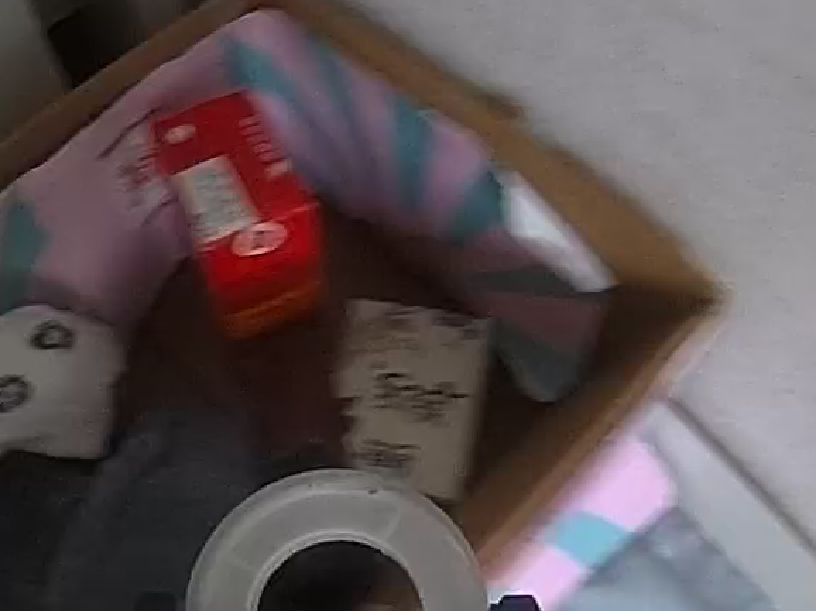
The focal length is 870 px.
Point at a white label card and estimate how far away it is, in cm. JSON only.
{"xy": [415, 395], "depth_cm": 26.3}
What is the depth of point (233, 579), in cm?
12.0
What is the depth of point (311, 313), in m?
0.283
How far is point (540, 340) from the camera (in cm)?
26.8
